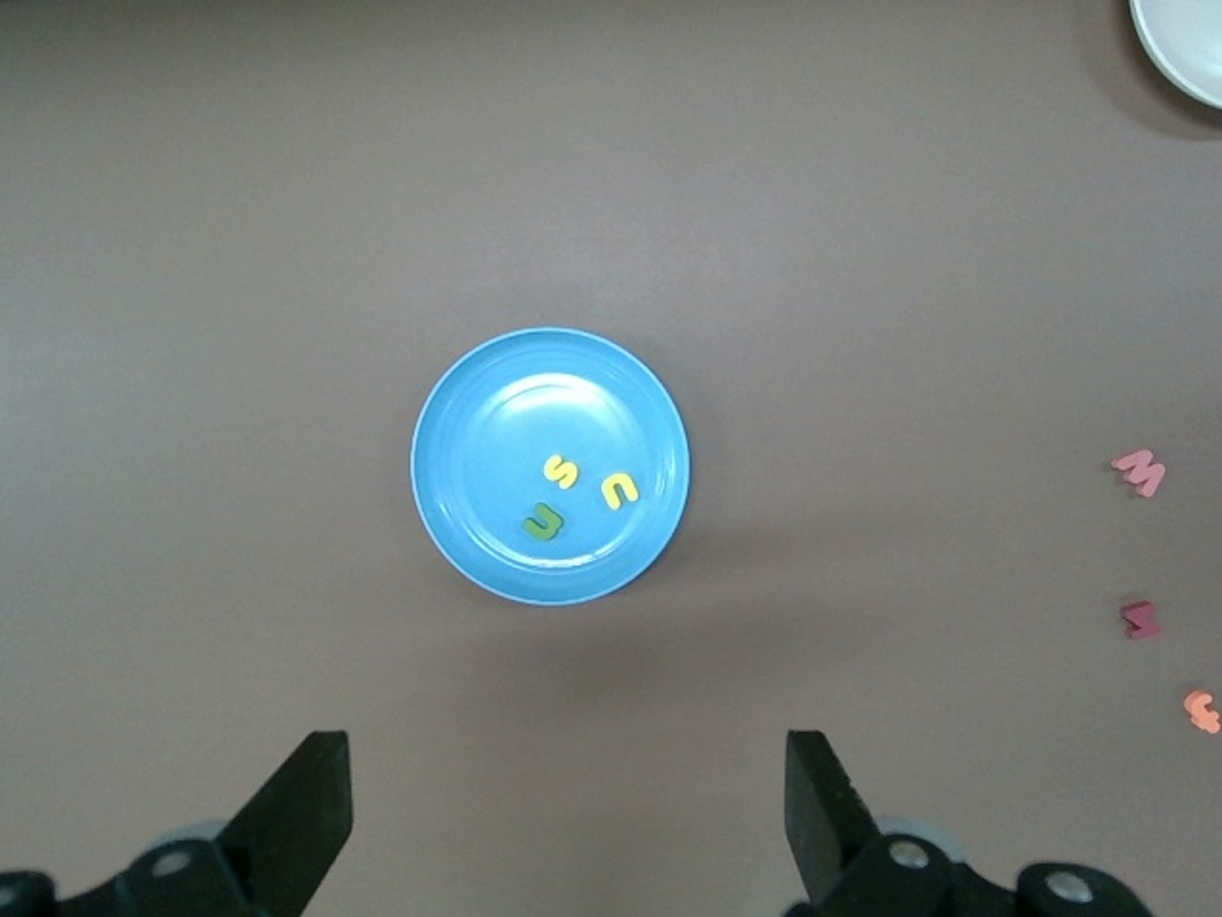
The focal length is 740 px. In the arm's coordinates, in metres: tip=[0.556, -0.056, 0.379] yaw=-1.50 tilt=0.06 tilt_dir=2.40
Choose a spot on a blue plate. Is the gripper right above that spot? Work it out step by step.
Blue plate: at (489, 438)
Going straight down, the gripper lands at: (626, 484)
Gap right in the picture ≈ -0.101 m
Gap up in the picture ≈ 0.035 m
Picture right, in the arm's axes = (cos(yaw), sin(yaw)) = (cos(-1.50), sin(-1.50)) = (0.071, -0.997)
Picture up, in the arm's axes = (-sin(yaw), cos(yaw)) = (0.997, 0.071)
Move = gap right × picture right + gap up × picture up = -0.101 × (0.071, -0.997) + 0.035 × (0.997, 0.071) = (0.028, 0.103) m
New position = tip + move = (0.556, -0.056) + (0.028, 0.103) = (0.584, 0.047) m
Distance to move = √(0.028² + 0.103²) = 0.107 m
Lined up (within 0.02 m)? 0.107 ≥ 0.02, so no
